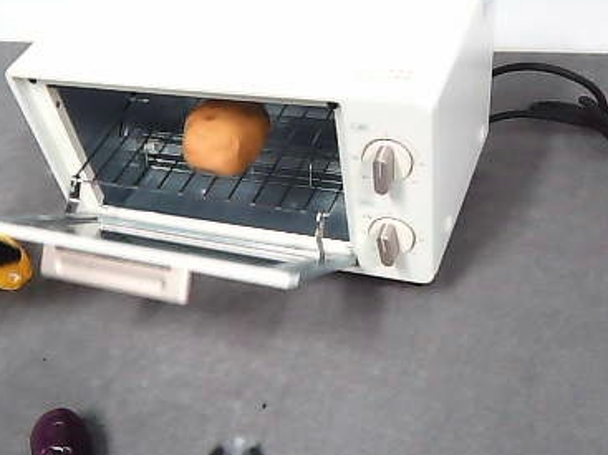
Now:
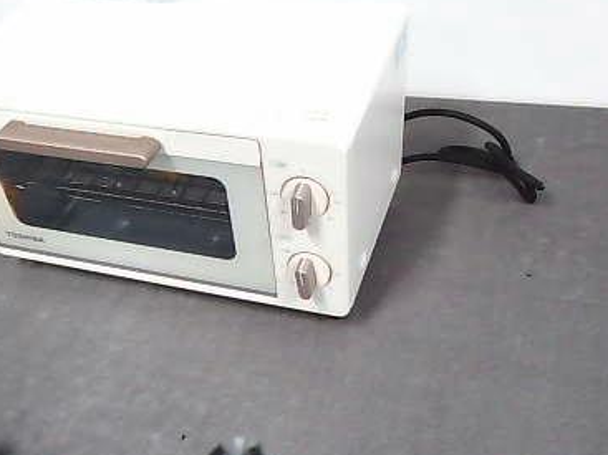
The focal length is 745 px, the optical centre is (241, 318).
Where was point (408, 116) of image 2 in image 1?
[496, 72]
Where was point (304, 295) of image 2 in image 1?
[386, 261]
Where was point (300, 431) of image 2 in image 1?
[383, 400]
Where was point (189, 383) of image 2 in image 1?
[269, 351]
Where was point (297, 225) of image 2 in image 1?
[379, 190]
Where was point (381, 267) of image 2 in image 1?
[468, 231]
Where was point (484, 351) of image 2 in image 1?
[578, 317]
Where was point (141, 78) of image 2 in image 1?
[218, 44]
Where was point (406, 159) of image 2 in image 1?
[495, 117]
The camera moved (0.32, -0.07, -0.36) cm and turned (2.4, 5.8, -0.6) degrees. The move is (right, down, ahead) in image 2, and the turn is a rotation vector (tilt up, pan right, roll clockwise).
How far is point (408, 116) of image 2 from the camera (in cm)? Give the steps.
In image 1: (496, 72)
Lens distortion: small
Corrected for the turn = (496, 72) rotated by (-2.4, -5.8, 0.6) degrees = (414, 115)
Shift in x = 414 - 408 = 6 px, too small to triangulate
Depth by eye ≈ 86.6 cm
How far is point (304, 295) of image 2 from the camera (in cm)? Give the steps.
In image 1: (386, 261)
Lens distortion: small
Corrected for the turn = (386, 261) rotated by (-2.4, -5.8, 0.6) degrees = (309, 294)
Shift in x = 309 - 304 = 5 px, too small to triangulate
Depth by eye ≈ 60.4 cm
